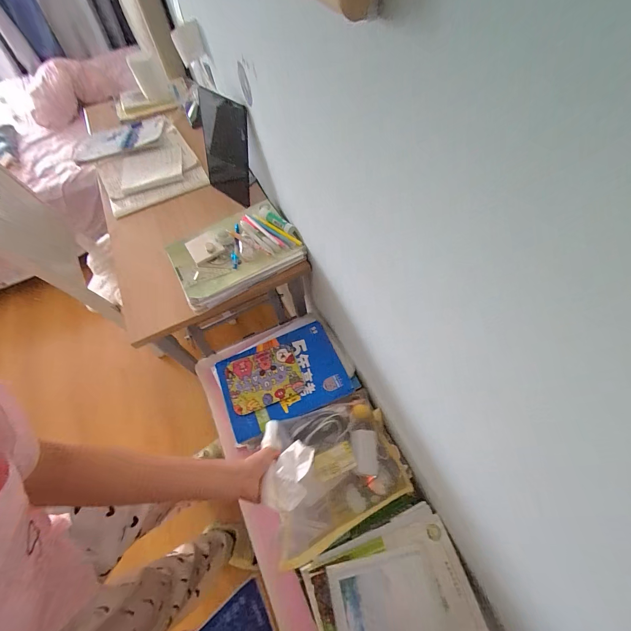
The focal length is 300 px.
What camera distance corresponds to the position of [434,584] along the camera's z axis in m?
0.588

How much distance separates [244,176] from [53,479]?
0.949 m

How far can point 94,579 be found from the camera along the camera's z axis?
42.7cm

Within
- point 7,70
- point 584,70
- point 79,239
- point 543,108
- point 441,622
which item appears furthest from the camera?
point 7,70

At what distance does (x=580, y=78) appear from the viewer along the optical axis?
38.5 centimetres

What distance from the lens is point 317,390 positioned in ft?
2.424

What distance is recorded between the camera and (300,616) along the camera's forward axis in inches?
24.24

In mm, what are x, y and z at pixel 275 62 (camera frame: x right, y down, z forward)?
(-62, -388, 463)

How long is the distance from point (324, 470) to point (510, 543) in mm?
459

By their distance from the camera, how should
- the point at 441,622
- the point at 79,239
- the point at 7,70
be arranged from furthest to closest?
1. the point at 7,70
2. the point at 79,239
3. the point at 441,622

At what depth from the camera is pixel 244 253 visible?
727 mm

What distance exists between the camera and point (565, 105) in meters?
0.410

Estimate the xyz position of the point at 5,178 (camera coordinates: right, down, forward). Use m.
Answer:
(-0.937, -0.415, 0.914)

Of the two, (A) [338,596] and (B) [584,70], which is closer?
(B) [584,70]

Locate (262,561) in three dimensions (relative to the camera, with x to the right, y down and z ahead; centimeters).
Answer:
(-11.6, 53.9, 66.1)

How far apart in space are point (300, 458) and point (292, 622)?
389mm

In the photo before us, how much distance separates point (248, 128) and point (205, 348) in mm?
612

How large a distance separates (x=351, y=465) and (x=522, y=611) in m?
0.443

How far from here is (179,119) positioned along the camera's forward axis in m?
1.093

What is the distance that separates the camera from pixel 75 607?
1.199 ft

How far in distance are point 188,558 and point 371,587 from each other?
21.91 inches

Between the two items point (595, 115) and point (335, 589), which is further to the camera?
point (335, 589)

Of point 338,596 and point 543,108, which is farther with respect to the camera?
point 338,596
